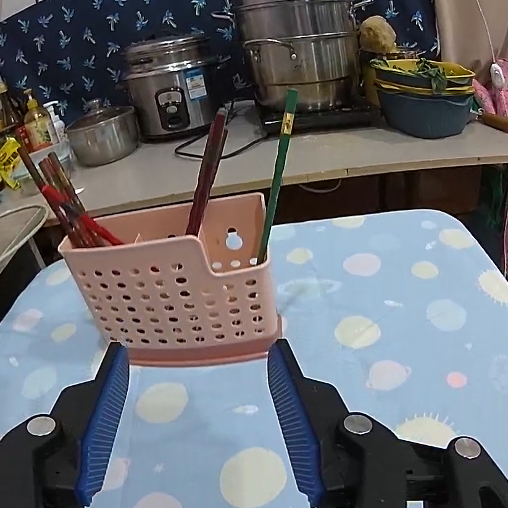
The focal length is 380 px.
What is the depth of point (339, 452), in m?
0.070
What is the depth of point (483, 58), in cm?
78.6
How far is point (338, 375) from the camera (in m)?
0.322
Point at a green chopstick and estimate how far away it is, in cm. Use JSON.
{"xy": [289, 95], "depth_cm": 28.9}
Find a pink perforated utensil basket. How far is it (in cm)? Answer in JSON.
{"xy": [187, 301], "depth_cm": 33.5}
